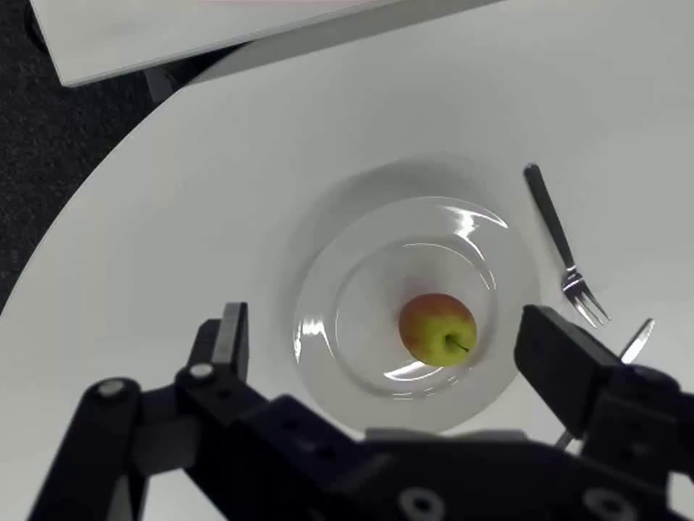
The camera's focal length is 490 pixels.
Query: Compared with 4 cm, is the red-green apple narrower?
[1] Yes
[2] No
Result: 2
Query: Which vertical direction in the frame gets the glossy white round plate at (397, 216) over to the red-green apple?
[1] down
[2] up
Result: 1
